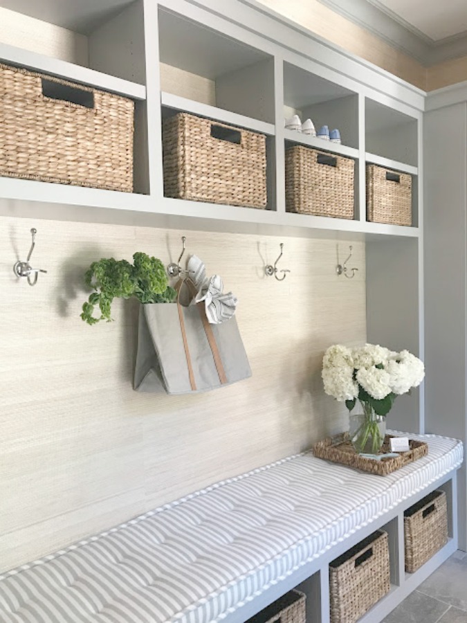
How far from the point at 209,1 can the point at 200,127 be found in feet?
1.14

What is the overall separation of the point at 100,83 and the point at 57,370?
0.79 metres

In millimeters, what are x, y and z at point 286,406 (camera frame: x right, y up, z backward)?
(222, -402, -2314)

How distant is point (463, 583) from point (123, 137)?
218 cm

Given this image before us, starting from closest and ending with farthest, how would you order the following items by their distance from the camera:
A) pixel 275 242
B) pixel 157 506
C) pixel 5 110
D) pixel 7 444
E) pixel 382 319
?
pixel 5 110 < pixel 7 444 < pixel 157 506 < pixel 275 242 < pixel 382 319

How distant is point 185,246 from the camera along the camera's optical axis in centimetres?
191

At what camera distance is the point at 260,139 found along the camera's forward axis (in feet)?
5.78

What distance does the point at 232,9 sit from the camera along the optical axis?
1.62m

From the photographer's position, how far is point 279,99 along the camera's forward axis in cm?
180

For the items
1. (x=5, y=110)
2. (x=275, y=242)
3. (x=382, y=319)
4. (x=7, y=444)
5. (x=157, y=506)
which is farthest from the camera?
(x=382, y=319)

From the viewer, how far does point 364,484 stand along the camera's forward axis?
201 cm

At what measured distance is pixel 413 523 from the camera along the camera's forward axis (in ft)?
7.29

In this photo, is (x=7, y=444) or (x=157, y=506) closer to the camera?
(x=7, y=444)

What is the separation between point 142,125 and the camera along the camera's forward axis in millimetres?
1459

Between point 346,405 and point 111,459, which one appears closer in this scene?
point 111,459

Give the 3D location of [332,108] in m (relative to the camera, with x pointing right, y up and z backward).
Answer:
(0.40, 0.83, -2.24)

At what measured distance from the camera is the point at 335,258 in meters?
2.56

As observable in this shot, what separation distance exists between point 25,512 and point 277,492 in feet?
2.80

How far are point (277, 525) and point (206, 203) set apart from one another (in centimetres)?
100

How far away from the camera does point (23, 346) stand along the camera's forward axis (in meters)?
1.50

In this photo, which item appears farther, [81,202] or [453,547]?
[453,547]

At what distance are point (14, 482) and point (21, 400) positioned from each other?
0.22 metres

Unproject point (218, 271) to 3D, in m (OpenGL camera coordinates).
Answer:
(-0.06, 0.15, -2.01)
